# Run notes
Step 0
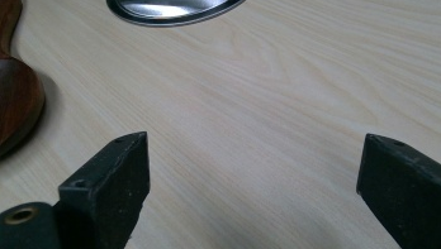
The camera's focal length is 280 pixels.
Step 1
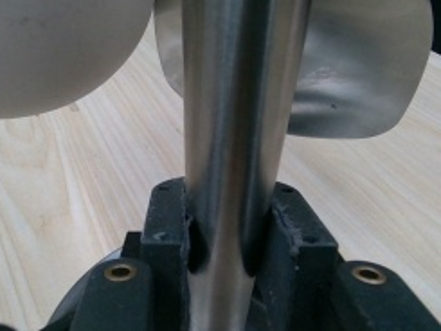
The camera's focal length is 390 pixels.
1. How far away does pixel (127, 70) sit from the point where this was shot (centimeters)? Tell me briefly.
About 32.4 centimeters.
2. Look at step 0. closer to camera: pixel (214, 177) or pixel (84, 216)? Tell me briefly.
Going with pixel (84, 216).
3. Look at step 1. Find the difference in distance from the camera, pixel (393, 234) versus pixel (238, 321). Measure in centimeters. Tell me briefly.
Estimated 11.8 centimeters.
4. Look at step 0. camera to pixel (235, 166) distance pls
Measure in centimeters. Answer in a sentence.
It's roughly 14.5 centimeters from the lens.
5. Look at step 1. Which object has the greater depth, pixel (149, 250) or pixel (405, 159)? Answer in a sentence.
Pixel (405, 159) is further.
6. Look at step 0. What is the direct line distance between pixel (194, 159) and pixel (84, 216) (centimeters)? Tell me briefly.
Estimated: 8.9 centimeters.
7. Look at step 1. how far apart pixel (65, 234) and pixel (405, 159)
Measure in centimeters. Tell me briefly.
Approximately 21.4 centimeters.
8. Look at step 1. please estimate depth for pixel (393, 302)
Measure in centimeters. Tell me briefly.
Somewhere near 6.3 centimeters.
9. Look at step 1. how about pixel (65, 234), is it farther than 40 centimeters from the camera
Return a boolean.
False
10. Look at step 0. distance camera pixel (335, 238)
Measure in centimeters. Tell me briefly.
11.8 centimeters or so.
